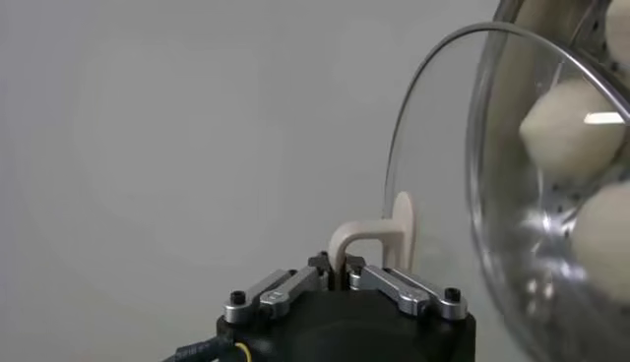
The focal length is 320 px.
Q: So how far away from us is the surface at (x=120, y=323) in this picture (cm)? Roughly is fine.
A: 61 cm.
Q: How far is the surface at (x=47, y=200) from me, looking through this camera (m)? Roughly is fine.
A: 0.59 m.
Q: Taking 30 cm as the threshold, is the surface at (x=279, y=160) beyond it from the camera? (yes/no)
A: Yes.
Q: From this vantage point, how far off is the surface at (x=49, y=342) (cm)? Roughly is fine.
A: 62 cm.
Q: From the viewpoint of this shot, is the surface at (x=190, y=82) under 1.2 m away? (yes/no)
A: Yes.
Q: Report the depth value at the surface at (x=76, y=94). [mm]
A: 564 mm.
